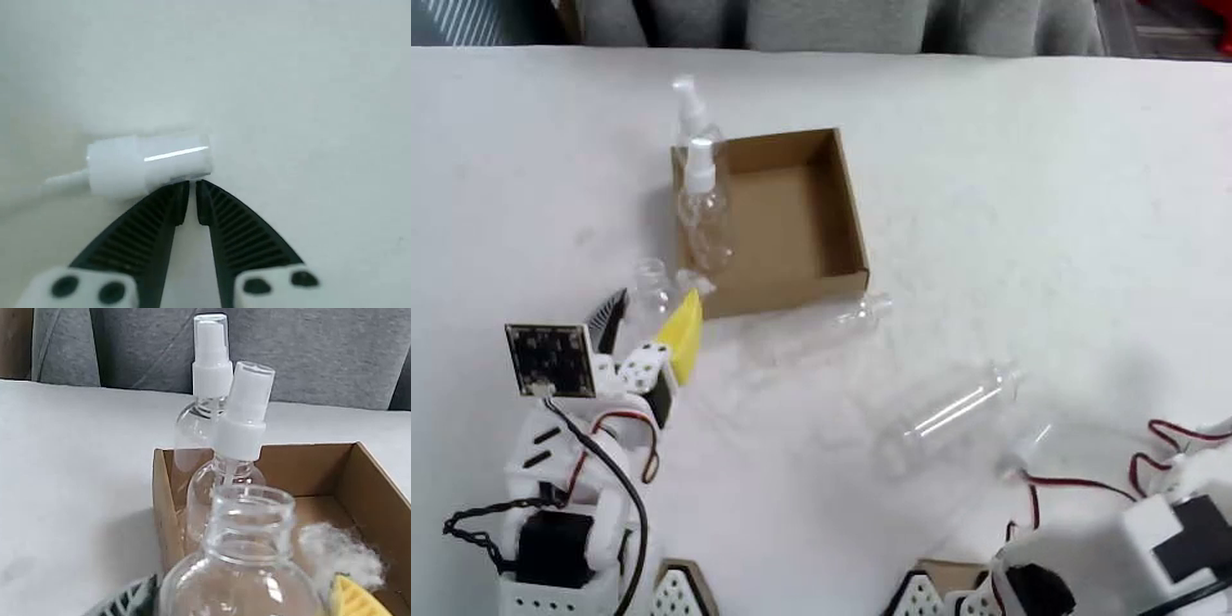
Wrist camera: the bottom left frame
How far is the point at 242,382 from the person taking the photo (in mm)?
212

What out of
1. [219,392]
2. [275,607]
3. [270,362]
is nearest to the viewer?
[275,607]

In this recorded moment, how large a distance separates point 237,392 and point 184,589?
0.392ft

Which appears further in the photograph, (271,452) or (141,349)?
(141,349)

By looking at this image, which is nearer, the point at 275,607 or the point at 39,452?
the point at 275,607

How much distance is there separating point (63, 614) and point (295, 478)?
189 millimetres

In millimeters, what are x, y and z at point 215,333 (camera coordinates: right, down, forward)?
(5, -69, 267)

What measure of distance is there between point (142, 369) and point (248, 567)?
0.425 m

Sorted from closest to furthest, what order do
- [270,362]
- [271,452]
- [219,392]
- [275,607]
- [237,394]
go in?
[275,607]
[237,394]
[219,392]
[271,452]
[270,362]

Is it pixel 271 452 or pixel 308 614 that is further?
pixel 271 452

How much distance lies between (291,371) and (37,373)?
0.263 m

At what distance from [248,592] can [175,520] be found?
172mm

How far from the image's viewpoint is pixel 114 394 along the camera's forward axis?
49.4 centimetres

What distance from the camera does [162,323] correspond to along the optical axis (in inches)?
18.80

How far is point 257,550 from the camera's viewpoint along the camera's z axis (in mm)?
114

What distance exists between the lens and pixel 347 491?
364mm

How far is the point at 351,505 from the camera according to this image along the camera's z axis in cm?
35.9

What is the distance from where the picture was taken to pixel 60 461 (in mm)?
396

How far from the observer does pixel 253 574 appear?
112 mm

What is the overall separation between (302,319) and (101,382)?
0.744ft

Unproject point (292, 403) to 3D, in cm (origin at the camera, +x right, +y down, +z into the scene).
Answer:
(9.0, -6.0, 50.6)

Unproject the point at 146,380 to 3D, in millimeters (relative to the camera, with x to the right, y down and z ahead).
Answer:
(-62, -86, 520)

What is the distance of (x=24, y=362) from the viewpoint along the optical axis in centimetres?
155.5
